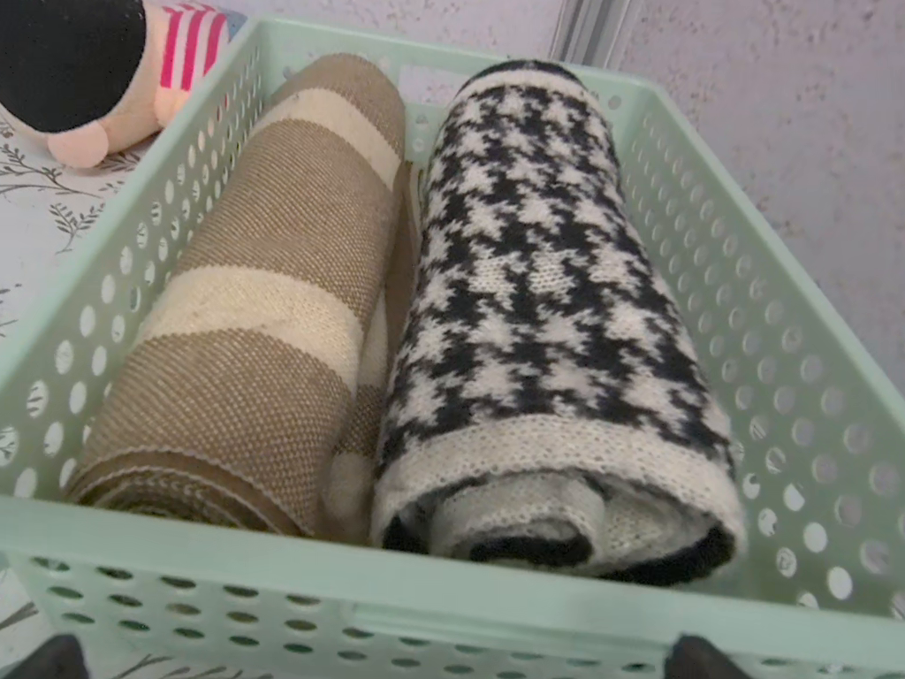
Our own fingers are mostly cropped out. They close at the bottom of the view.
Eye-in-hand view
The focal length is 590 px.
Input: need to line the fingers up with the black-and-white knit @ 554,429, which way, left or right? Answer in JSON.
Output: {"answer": "right"}
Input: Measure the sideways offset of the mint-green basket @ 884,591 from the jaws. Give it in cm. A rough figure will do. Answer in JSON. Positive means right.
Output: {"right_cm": 14}
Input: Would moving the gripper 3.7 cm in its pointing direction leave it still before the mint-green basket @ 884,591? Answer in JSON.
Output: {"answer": true}
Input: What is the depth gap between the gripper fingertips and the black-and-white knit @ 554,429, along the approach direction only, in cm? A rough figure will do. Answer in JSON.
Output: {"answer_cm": 6}
